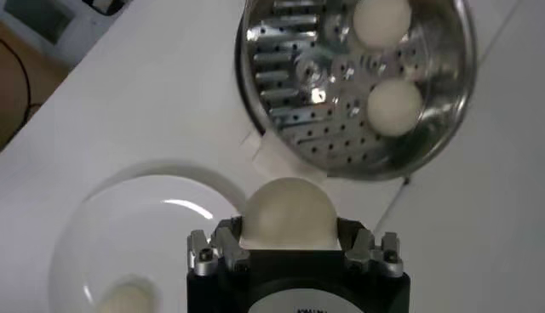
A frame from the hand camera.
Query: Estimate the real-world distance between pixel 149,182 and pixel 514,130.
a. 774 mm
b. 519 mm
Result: a.
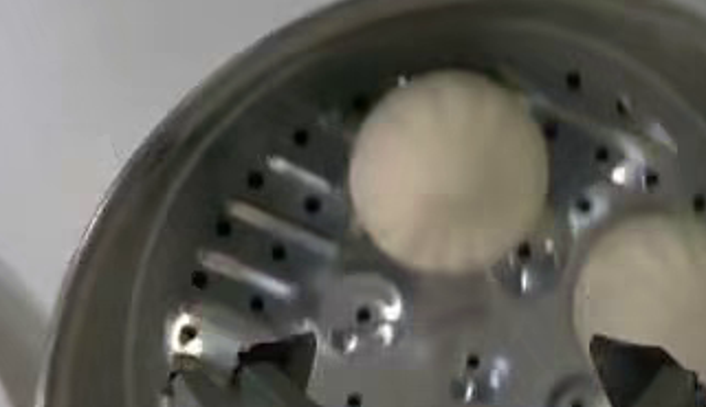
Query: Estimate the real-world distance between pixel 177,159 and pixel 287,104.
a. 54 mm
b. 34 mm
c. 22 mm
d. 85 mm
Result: a.
